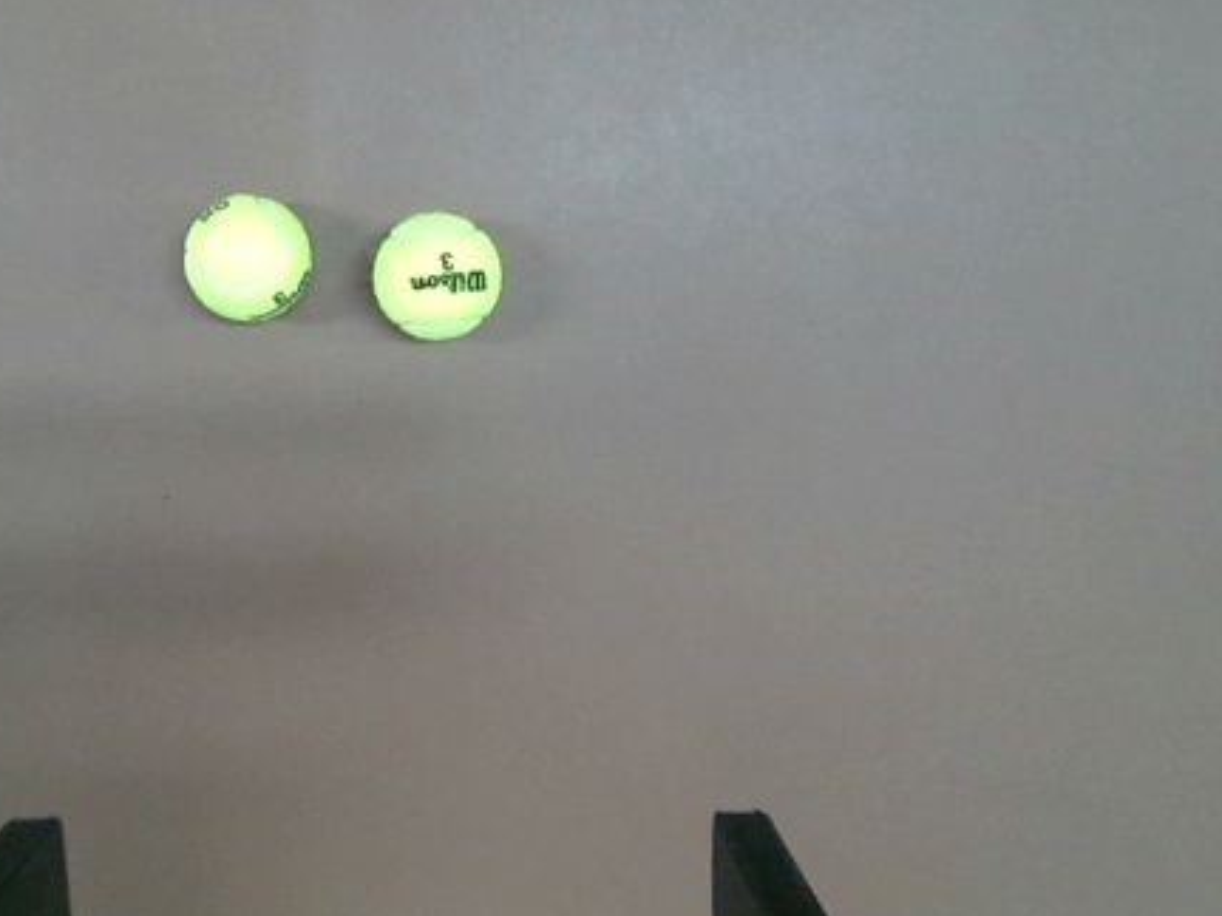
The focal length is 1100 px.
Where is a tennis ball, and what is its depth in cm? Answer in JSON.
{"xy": [435, 262], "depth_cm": 56.4}
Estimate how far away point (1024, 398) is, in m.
0.628
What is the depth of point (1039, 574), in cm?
64.5
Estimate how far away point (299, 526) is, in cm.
65.1
